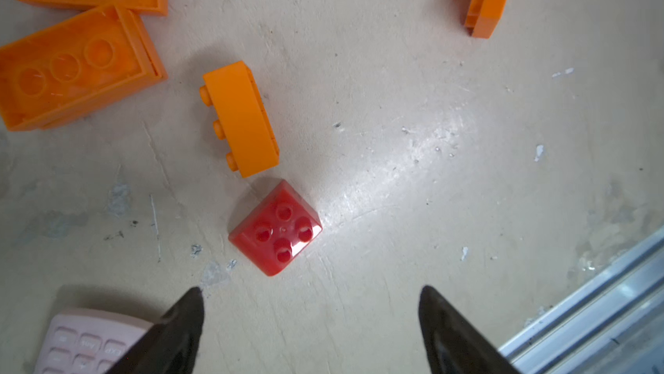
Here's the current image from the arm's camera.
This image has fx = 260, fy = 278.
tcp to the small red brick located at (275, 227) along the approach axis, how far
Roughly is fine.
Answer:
Something like 5 cm.
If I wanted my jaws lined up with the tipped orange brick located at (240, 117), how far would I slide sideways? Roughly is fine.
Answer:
About 3 cm left, I think.
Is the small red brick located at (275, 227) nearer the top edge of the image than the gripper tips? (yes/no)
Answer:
Yes.
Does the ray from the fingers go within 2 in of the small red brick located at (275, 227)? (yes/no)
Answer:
yes
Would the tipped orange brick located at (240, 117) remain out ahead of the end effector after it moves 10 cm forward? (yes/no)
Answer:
no
